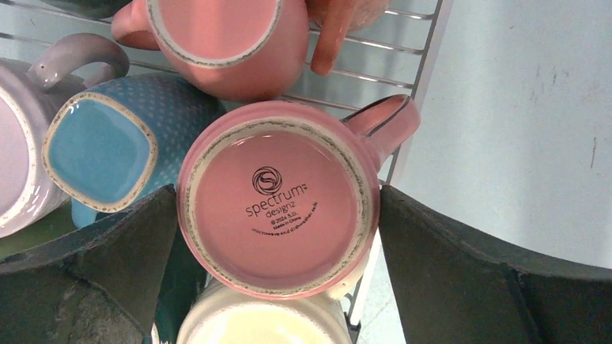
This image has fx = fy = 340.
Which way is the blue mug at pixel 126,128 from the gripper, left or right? Left.
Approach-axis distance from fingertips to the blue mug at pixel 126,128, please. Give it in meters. Approximately 0.022 m.
